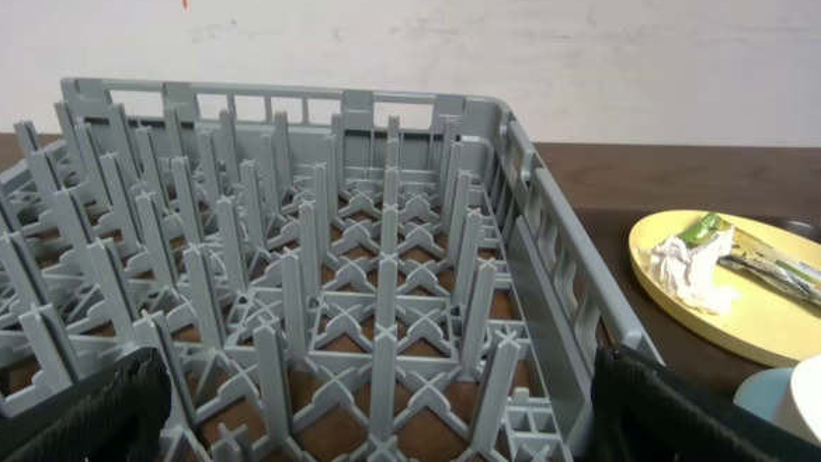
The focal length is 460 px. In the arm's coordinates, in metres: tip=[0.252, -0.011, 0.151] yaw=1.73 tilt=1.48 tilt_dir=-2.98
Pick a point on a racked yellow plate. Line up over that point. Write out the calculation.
Racked yellow plate: at (769, 330)
Spot straight below the gripper: below the image
Offset right in the image ≈ 0.294 m
Offset up in the image ≈ 0.173 m
Image right, in the arm's axes = (cos(yaw), sin(yaw)) = (cos(1.73), sin(1.73)) = (-0.159, 0.987)
Image up, in the arm's axes = (-sin(yaw), cos(yaw)) = (-0.987, -0.159)
Move = offset right × image right + offset up × image up = 0.294 × (-0.159, 0.987) + 0.173 × (-0.987, -0.159) = (-0.217, 0.263) m
New position = tip + move = (0.252, -0.011) + (-0.217, 0.263) = (0.035, 0.252) m
Distance to move = √((-0.217)² + 0.263²) = 0.341 m
Lined up already (within 0.02 m)? 0.341 ≥ 0.02, so no
